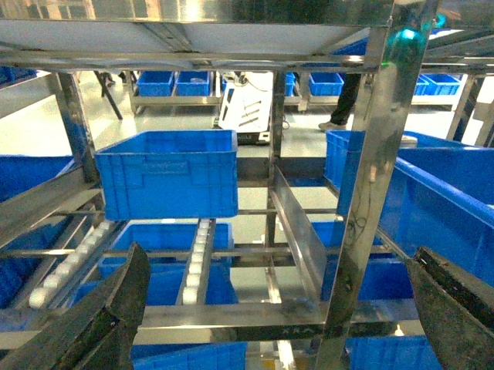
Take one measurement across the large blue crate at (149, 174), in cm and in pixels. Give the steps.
Physical size ≈ 30.2 cm
Edge pixels: (101, 176), (236, 173)
Apparent size = √((236 − 101)² + (176 − 173)²) = 135 px
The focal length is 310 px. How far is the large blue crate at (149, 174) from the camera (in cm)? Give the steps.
Depth = focal length × physical size / apparent size = 310 × 30.2 / 135 = 69.3 cm
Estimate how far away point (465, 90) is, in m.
1.053
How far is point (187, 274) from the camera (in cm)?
56.4
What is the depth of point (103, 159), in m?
0.680
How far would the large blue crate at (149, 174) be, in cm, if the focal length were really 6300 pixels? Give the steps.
Depth = focal length × physical size / apparent size = 6300 × 30.2 / 135 = 1409.3 cm
